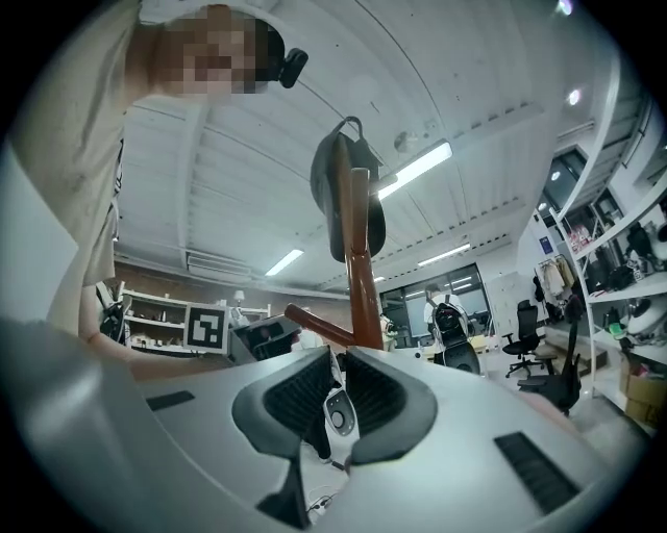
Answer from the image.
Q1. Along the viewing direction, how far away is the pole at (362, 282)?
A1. around 178 millimeters

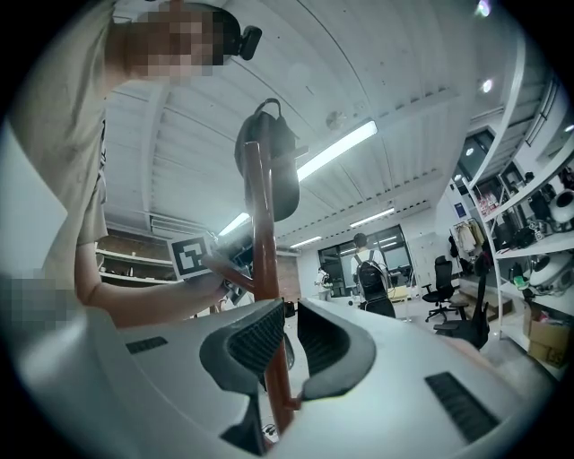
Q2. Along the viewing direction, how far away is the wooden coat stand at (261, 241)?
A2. around 180 millimeters

